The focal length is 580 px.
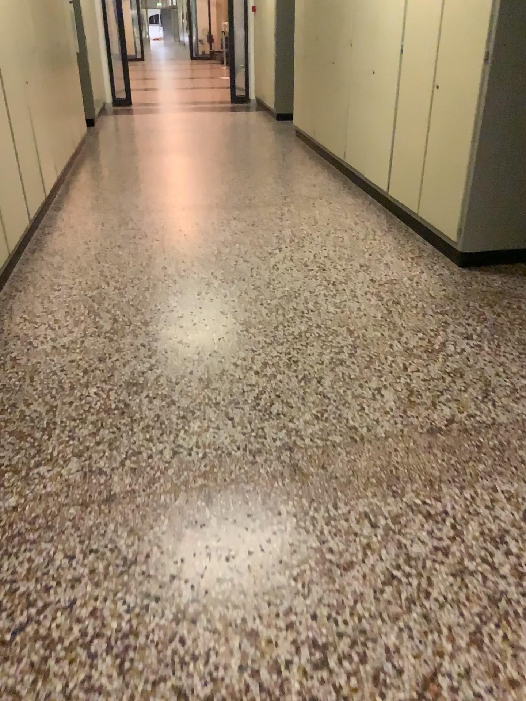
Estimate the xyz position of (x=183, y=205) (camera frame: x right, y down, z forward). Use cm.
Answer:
(-64, -113, 477)

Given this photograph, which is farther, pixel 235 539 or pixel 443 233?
pixel 443 233

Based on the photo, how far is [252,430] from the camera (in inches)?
85.1

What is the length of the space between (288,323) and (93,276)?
130 cm

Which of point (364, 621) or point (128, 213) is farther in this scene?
point (128, 213)

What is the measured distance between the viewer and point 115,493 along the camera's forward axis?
1.87 metres

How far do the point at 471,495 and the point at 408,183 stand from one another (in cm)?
276

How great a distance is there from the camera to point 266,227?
4.28 m

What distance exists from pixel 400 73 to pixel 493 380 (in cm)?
255

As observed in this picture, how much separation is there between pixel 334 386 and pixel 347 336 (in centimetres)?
44

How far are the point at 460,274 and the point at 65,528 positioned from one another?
104 inches

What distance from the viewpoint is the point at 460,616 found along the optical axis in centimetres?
148

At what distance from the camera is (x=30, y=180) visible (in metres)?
4.00

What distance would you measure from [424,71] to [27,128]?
8.66 ft

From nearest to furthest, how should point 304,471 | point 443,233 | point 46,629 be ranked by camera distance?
point 46,629, point 304,471, point 443,233

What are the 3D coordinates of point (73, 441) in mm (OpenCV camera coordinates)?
(-679, 354, 2105)

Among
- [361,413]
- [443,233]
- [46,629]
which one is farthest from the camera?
[443,233]

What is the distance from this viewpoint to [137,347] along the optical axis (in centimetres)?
271

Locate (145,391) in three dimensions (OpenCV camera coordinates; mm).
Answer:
(-477, 199, 2383)

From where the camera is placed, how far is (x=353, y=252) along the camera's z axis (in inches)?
151

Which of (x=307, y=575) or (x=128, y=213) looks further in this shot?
(x=128, y=213)

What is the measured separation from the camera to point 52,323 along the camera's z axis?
2.94 metres

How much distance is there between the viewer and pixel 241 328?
9.43 ft
